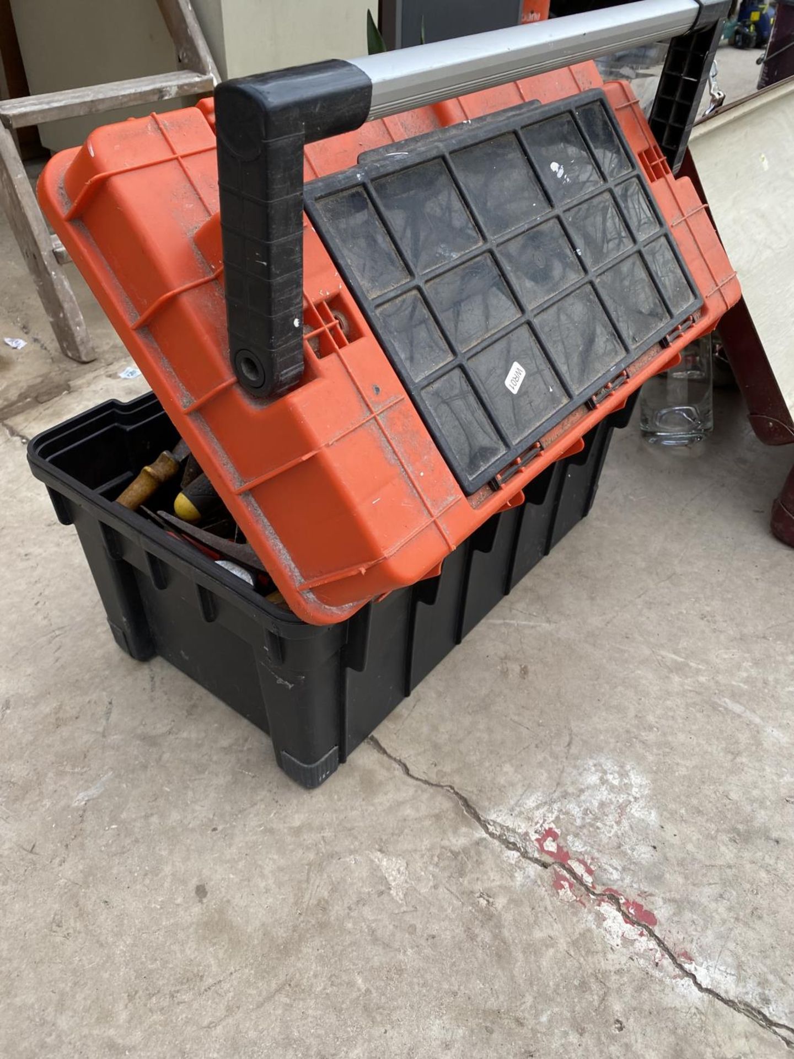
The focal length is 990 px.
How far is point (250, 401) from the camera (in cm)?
58.9
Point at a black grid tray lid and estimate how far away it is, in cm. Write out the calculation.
Pixel: (505, 271)
Endpoints: (492, 477), (511, 109)
Apparent size = sqrt((511 - 492)**2 + (477 - 109)**2) = 368 px
True size ~ 26.4 cm
Depth = focal length * true size / apparent size = 990 * 26.4 / 368 = 71.0 cm
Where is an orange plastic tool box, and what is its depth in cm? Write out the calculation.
Pixel: (399, 306)
Endpoints: (119, 327), (733, 274)
Apparent size = sqrt((733 - 119)**2 + (327 - 274)**2) = 616 px
True size ~ 39.4 cm
Depth = focal length * true size / apparent size = 990 * 39.4 / 616 = 63.3 cm
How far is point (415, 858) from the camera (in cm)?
76.5
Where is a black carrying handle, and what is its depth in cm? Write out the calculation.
Pixel: (272, 206)
Endpoints: (250, 390), (291, 69)
Apparent size = sqrt((291 - 250)**2 + (390 - 69)**2) = 324 px
True size ~ 17.0 cm
Depth = focal length * true size / apparent size = 990 * 17.0 / 324 = 51.9 cm
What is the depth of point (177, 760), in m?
0.821
